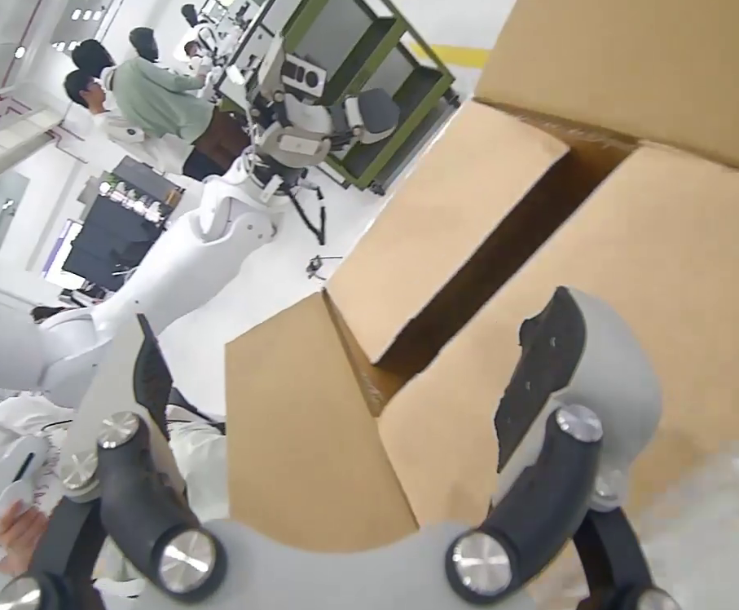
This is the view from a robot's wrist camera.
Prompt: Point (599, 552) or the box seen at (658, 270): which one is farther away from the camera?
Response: the box seen at (658, 270)

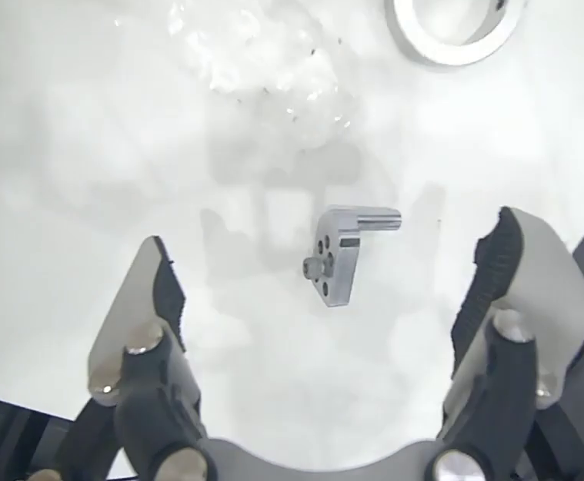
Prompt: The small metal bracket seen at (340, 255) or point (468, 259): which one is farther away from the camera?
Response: point (468, 259)

